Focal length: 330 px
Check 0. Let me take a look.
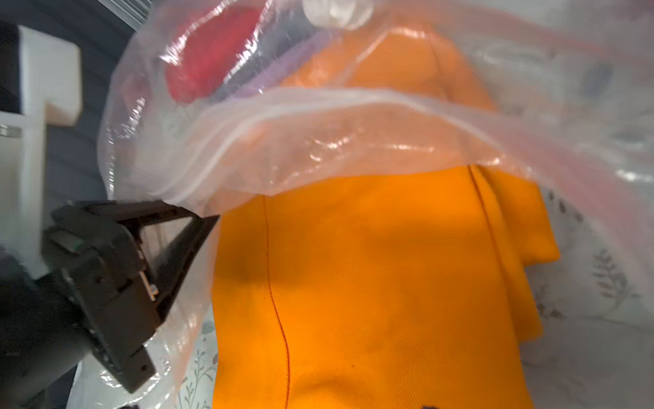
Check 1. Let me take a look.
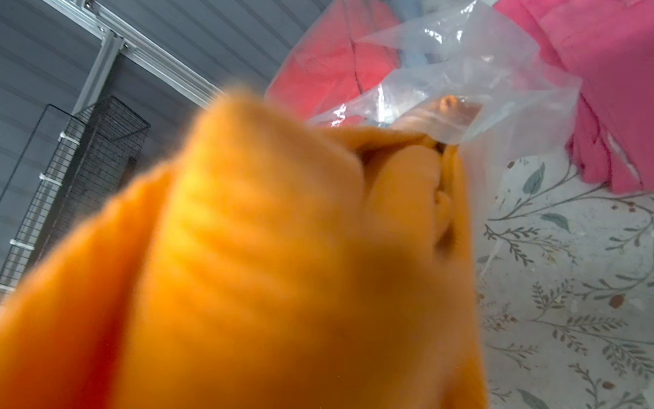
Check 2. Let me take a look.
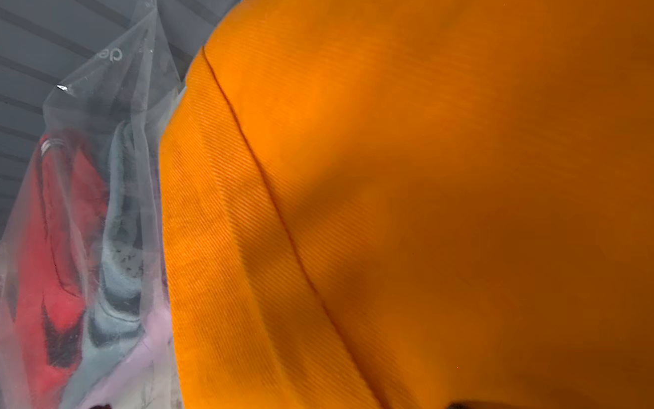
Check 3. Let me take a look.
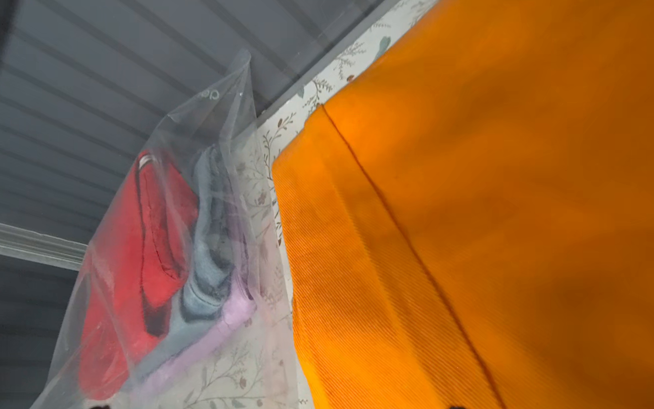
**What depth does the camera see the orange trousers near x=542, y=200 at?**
5.9 inches

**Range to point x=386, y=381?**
6.2 inches

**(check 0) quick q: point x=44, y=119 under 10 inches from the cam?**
Yes

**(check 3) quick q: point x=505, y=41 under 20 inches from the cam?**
Yes

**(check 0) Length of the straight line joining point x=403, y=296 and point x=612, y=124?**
5.9 inches

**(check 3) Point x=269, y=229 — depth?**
14.5 inches

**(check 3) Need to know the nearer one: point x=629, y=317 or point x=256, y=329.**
Point x=629, y=317

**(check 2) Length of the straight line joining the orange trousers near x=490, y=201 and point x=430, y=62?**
1.5 inches

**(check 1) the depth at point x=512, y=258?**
14.1 inches

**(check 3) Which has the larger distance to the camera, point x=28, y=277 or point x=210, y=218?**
Point x=28, y=277

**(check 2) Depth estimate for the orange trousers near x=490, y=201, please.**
3.5 inches

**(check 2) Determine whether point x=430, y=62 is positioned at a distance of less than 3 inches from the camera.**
No

